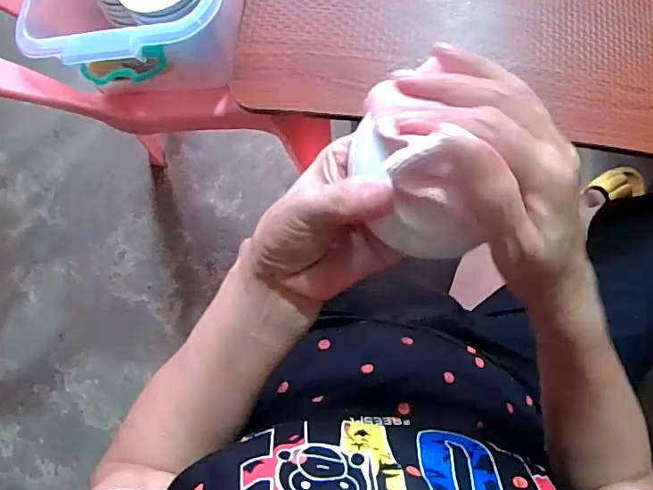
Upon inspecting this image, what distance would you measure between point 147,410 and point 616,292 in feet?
1.543

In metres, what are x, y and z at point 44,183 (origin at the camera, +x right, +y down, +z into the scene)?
(-0.629, -0.131, 1.088)

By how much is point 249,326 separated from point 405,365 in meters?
0.148

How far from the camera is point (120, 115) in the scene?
64.0 centimetres

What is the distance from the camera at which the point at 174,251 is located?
1.059 metres

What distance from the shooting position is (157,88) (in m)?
0.633

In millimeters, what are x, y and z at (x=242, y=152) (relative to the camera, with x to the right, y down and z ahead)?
(-172, -182, 1083)

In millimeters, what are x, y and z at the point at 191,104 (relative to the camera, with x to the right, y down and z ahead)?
(-170, -168, 644)

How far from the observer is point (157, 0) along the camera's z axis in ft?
1.590

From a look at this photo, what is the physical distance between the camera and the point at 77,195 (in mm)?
1090

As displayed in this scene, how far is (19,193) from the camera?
108.0 centimetres

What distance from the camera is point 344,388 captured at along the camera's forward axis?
403 millimetres

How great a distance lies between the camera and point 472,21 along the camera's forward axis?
506mm

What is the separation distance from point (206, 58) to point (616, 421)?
52.2cm

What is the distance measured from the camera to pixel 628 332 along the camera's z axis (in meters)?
0.494
